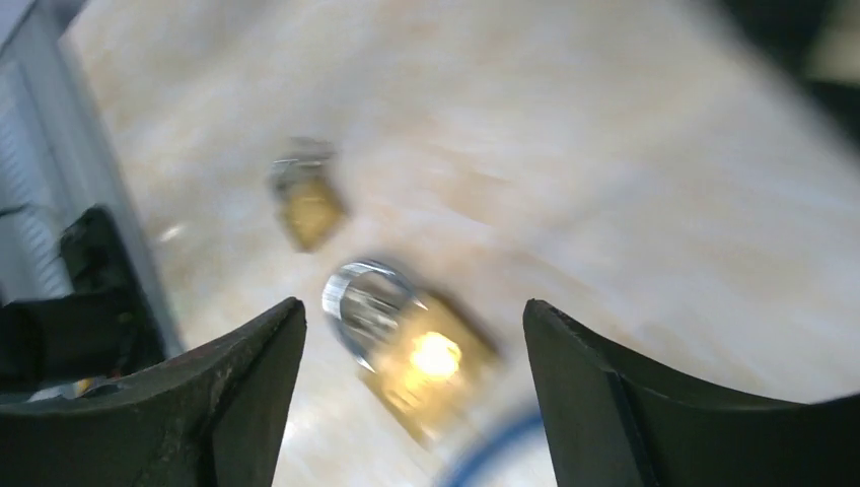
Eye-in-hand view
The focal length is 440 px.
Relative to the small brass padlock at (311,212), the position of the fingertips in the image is lower.
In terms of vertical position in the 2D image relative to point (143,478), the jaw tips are further up.
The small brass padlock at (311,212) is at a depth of 0.26m.
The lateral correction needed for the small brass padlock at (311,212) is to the left.
